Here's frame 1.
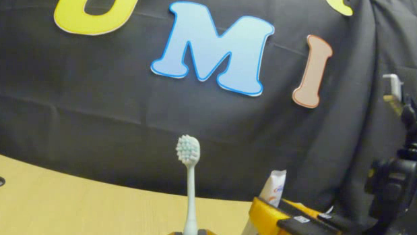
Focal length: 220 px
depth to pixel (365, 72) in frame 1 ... 947 mm
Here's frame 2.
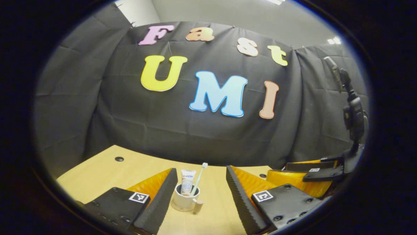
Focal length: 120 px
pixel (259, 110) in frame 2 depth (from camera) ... 877 mm
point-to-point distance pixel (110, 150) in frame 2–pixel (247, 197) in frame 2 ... 869 mm
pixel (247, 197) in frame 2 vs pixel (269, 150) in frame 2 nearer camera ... pixel (247, 197) in frame 2
